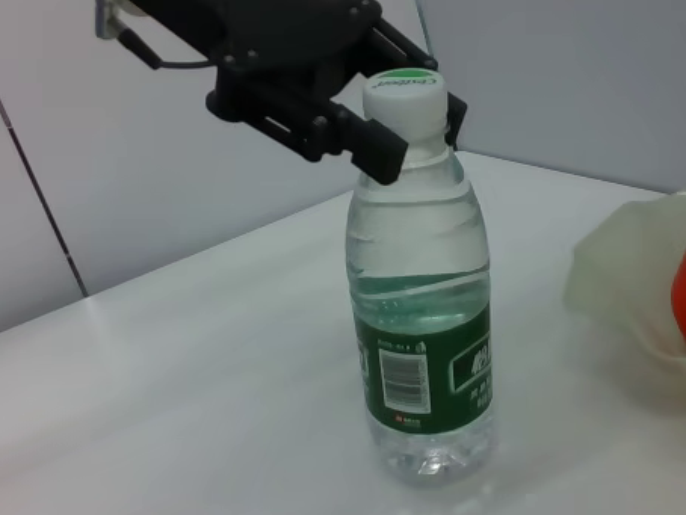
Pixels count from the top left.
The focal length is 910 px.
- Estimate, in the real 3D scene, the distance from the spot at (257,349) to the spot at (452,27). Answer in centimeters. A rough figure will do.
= 40
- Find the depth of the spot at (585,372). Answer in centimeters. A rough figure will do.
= 48
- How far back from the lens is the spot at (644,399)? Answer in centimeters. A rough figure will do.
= 44
